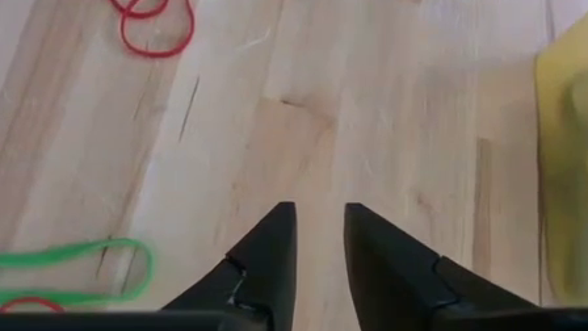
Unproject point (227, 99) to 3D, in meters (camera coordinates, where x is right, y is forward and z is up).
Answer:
(-0.034, 0.221, 0.034)

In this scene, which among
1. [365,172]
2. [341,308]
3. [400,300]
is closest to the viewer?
[400,300]

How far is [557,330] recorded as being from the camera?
1.53 inches

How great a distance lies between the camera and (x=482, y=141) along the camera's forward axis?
0.257 metres

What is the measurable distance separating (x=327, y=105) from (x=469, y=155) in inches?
3.56

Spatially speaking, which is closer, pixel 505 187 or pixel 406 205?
pixel 406 205

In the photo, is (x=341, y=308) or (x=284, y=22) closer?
(x=341, y=308)

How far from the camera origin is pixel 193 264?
7.75 inches

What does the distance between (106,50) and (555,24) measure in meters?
0.296

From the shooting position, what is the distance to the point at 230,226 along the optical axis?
0.206m

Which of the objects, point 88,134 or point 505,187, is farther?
point 505,187

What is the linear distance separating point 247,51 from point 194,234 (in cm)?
10.1

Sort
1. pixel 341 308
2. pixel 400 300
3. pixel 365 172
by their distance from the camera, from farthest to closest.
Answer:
pixel 365 172, pixel 341 308, pixel 400 300

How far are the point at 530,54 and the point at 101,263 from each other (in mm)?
288

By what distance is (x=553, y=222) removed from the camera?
249 millimetres

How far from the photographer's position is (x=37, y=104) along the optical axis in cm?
19.5

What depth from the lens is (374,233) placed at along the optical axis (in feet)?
0.291

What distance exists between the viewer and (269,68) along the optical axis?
232 millimetres

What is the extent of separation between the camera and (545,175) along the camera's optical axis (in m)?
0.260

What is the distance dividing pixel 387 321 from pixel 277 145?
151mm

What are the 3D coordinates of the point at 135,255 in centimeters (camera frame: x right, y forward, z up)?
(-7.1, 19.1, -4.0)

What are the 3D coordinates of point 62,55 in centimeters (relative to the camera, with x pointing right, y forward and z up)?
(-11.2, 20.4, 5.3)
